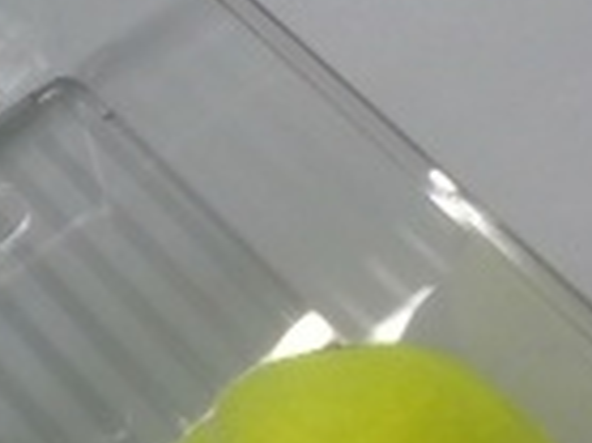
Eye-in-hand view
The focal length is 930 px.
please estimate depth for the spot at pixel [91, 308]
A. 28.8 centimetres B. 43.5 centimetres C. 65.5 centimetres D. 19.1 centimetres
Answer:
D
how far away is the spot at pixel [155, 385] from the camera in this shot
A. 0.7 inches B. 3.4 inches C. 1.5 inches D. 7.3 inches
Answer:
D
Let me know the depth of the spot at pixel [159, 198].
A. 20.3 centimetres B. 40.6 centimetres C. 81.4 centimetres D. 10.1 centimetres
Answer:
A
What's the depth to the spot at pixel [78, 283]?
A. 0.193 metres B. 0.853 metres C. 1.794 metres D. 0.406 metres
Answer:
A
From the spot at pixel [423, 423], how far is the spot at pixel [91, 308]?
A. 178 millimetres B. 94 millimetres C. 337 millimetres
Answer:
B
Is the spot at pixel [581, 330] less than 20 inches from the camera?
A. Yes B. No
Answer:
A
